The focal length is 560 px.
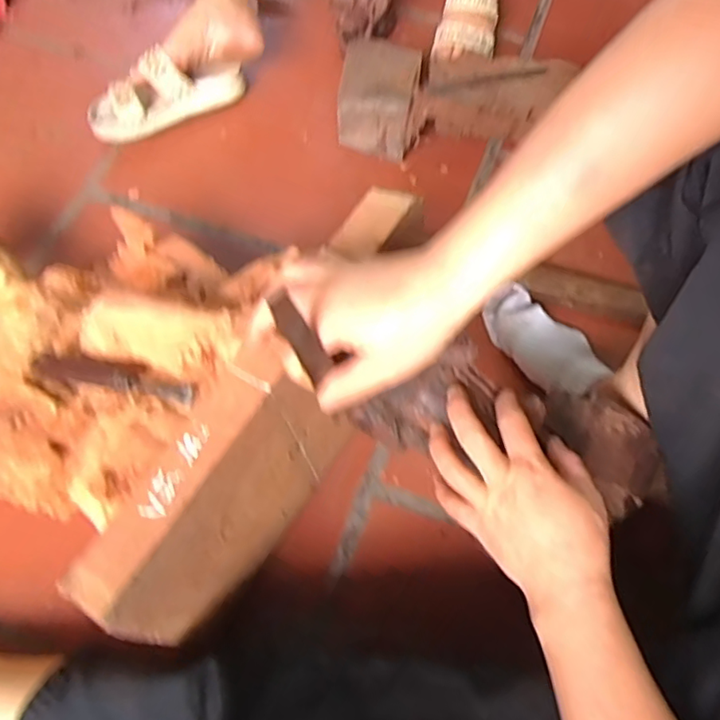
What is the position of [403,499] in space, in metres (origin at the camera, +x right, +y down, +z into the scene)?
(0.046, 0.149, 0.603)

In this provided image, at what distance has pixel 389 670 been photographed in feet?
1.38

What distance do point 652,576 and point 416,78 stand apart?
2.096 ft

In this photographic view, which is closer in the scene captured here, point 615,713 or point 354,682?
point 615,713

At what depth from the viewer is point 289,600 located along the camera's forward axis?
47.2cm

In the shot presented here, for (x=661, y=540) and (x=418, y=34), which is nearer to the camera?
(x=661, y=540)

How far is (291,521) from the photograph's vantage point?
1.863ft

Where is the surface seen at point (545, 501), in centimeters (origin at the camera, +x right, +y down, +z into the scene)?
(12.1, 9.2, 36.8)

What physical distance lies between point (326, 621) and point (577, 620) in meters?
0.21

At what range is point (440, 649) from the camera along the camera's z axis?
17.07 inches

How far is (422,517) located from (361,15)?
70.5 cm

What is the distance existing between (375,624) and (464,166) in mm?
620

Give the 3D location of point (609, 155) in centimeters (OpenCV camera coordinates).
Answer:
(11.9, -9.8, 26.9)

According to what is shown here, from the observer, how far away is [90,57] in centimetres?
91.4

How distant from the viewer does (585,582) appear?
1.125 feet

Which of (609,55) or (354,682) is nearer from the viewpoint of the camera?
(609,55)

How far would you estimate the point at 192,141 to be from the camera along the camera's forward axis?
2.640 feet

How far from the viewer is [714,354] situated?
0.35 meters

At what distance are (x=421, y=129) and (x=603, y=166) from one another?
532 mm

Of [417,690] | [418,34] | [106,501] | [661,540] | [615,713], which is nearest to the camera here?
[615,713]

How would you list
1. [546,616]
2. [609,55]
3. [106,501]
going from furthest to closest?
1. [106,501]
2. [546,616]
3. [609,55]

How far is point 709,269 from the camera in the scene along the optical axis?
0.33 m

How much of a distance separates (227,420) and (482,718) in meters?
0.26
